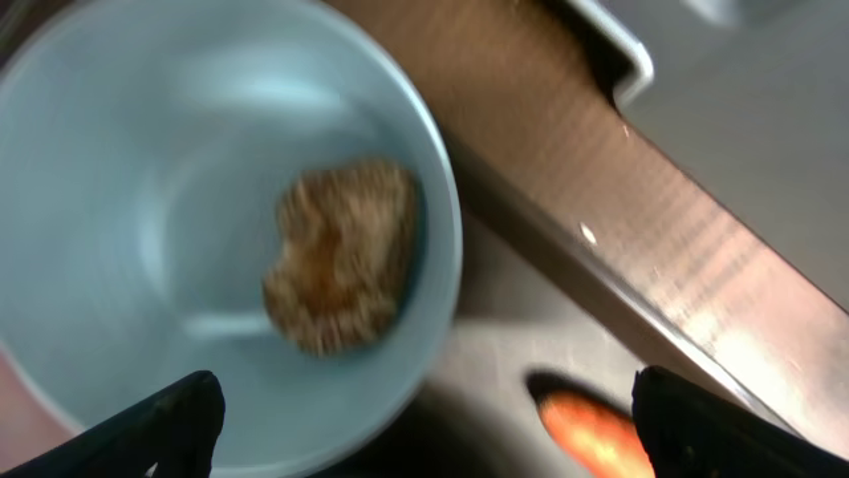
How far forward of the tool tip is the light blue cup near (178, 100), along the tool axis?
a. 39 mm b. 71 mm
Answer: b.
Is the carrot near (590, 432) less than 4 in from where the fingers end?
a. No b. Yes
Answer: b.
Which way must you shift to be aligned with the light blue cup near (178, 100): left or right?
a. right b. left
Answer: b.
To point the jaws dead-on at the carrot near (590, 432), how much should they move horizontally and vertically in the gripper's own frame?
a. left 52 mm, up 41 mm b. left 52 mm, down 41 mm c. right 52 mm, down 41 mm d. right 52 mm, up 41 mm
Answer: c.
